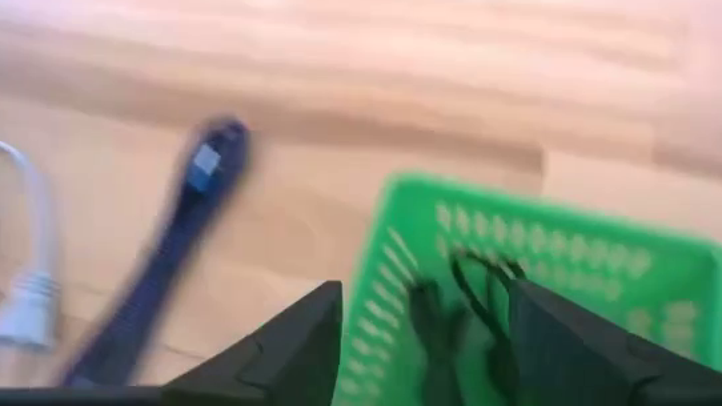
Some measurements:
Question: Where's the green basket near column 606, row 266 relative to the claw, left or right?
Answer: right

Question: How far forward is the green basket near column 606, row 266, measured from the fingertips along where the gripper points? Give it in centimetres. Just the number.
Answer: 5.0

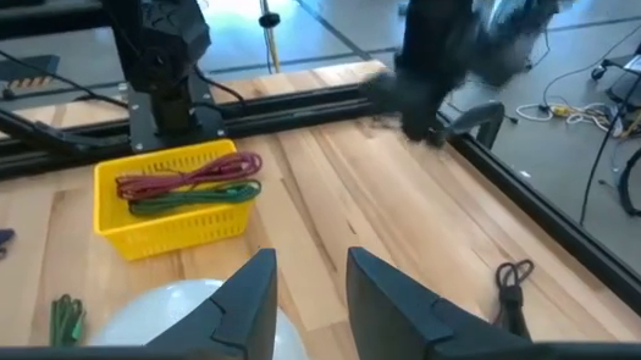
Question: Where's the dome near column 160, row 315 relative to the claw, left or right?
Answer: left

Question: How far forward is the dome near column 160, row 315, measured from the fingertips along where the gripper points? Give it in centimetres. Just the number.
Answer: 4.4

